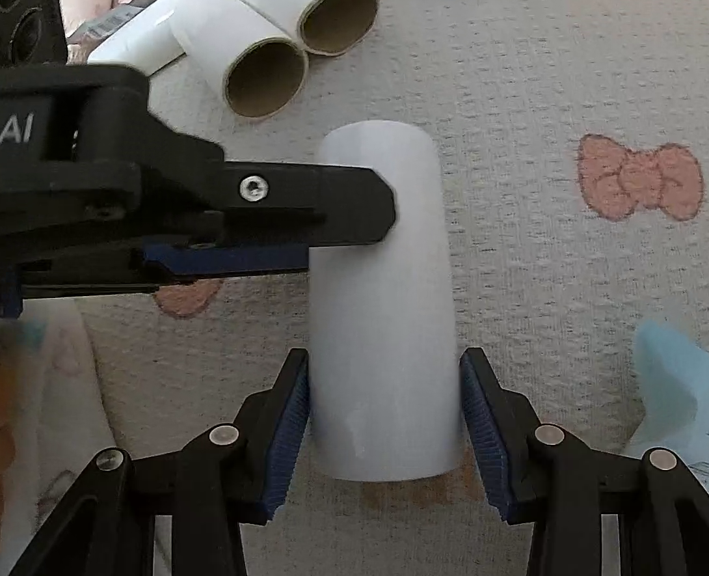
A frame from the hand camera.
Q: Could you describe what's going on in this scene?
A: Black gripper fingers with blue pads are positioned around a smooth white cylinder. Beneath it is a pale textured fabric with pinkish bow designs. More white tubes lie near the top, and something light blue is at the right edge.
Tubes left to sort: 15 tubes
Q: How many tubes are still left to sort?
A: 15 tubes
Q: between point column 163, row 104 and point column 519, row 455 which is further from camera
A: Point column 163, row 104.
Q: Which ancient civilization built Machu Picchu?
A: The Inca
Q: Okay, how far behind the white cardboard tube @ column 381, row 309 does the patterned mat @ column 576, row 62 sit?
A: 4.0 centimeters.
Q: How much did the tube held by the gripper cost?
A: The photo can't tell me that.
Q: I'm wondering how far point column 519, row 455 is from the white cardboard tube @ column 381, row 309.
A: 5.2 centimeters.
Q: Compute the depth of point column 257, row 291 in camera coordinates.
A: 16.7 centimeters.
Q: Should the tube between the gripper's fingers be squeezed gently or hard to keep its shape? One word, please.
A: Gently
